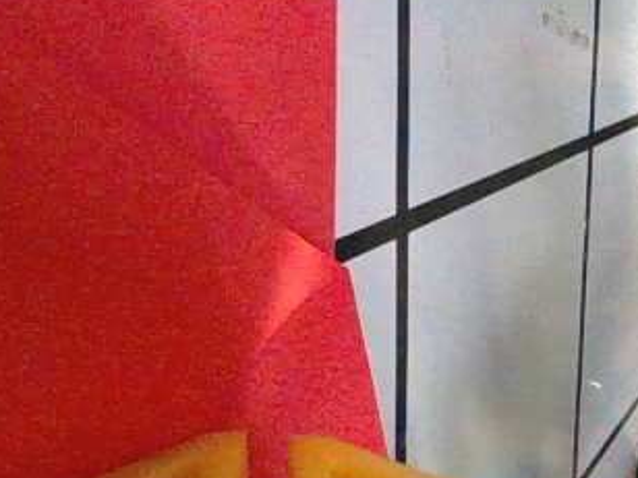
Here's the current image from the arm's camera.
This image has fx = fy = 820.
Could you check which is nearer to the camera, pixel x=473, y=234 or pixel x=3, y=96?
Answer: Pixel x=3, y=96 is closest.
From where this photo was taken, how far away is pixel x=276, y=118? [cm]
Answer: I'd estimate 9.9 cm.
Tell me which of pixel x=384, y=27 and pixel x=574, y=212 is more distant from the lens.
Answer: Pixel x=574, y=212 is the farther one.
How far back from the lens is pixel x=164, y=274? [cm]
Answer: About 8.4 cm from the camera.
Camera distance of pixel x=436, y=106? [cm]
Answer: About 14.1 cm from the camera.
